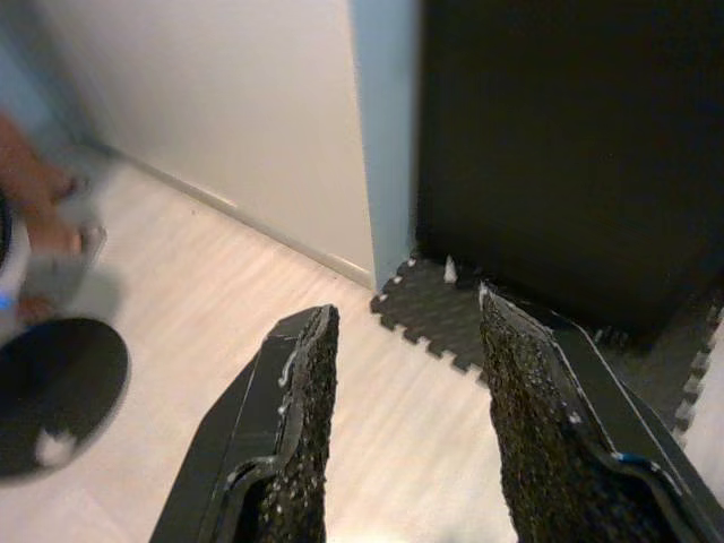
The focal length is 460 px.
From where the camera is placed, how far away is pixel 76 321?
93.1 cm

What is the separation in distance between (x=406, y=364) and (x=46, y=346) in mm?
705

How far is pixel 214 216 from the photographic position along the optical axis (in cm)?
112.1

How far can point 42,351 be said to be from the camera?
89.3 cm

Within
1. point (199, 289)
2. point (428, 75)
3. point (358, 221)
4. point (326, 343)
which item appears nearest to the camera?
point (326, 343)

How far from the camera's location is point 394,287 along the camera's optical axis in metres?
0.931

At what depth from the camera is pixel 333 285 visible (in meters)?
0.972

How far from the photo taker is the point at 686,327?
862mm

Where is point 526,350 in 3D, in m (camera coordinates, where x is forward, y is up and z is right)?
(0.078, -0.013, 0.027)

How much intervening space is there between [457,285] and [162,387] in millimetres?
596

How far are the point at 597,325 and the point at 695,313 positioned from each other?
0.707 feet

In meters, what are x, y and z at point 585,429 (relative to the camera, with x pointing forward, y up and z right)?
(0.062, -0.022, 0.030)

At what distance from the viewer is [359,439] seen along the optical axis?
30.48 inches

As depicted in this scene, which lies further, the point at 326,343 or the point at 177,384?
the point at 177,384

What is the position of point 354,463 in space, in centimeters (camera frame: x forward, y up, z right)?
(75.1, -31.5, -1.8)

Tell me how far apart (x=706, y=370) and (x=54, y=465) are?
1.162m

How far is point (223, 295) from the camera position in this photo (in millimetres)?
975

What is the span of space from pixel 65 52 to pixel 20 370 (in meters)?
0.658

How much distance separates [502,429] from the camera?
0.303ft

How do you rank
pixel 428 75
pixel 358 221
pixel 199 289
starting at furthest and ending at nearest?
pixel 199 289 > pixel 358 221 > pixel 428 75

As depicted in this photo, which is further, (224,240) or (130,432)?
(224,240)

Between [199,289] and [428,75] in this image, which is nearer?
[428,75]

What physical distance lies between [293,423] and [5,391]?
3.428 ft
